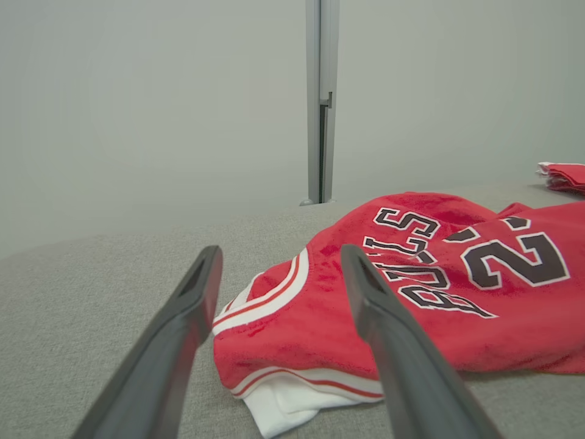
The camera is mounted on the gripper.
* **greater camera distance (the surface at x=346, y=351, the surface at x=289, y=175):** The surface at x=289, y=175.
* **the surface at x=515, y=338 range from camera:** 7 in.
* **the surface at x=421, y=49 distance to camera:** 26 in.
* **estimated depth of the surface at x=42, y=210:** 28 in.
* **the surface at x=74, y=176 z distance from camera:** 27 in.
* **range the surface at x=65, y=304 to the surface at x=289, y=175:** 22 in.
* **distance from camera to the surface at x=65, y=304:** 11 in.
